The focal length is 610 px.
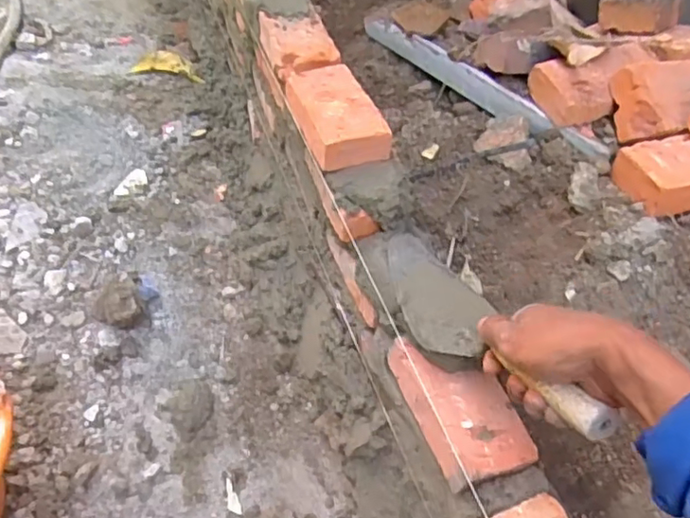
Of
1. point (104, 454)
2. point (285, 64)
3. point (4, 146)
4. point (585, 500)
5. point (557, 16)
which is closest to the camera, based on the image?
point (585, 500)

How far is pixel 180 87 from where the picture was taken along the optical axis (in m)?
1.086

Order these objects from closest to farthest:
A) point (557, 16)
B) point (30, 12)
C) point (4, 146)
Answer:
point (557, 16)
point (4, 146)
point (30, 12)

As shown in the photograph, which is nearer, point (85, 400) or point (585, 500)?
point (585, 500)

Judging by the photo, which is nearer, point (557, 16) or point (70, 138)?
point (557, 16)

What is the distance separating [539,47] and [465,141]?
136 millimetres

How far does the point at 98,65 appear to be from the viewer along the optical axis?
1133mm

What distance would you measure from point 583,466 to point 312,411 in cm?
29.8

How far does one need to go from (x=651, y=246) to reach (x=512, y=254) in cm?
15.0

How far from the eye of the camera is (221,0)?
99.6 cm

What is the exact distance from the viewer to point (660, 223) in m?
0.593

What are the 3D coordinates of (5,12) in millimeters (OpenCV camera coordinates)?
(-690, -499, 1235)

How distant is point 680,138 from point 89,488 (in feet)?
2.424

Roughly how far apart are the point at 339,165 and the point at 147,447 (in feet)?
1.267

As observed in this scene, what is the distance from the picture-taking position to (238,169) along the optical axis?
0.946m

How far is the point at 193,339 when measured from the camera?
0.780 meters

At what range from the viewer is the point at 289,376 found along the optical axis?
746mm

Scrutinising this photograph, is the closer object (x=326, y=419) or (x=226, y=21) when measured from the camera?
(x=326, y=419)

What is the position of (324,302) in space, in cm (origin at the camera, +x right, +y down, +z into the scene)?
(-2.6, 5.5, 76.7)

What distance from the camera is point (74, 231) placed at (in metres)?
0.859

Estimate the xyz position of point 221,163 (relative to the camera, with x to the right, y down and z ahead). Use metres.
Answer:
(-0.198, -0.153, 0.969)

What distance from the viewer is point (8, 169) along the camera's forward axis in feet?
3.001

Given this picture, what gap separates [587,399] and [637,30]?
0.534m
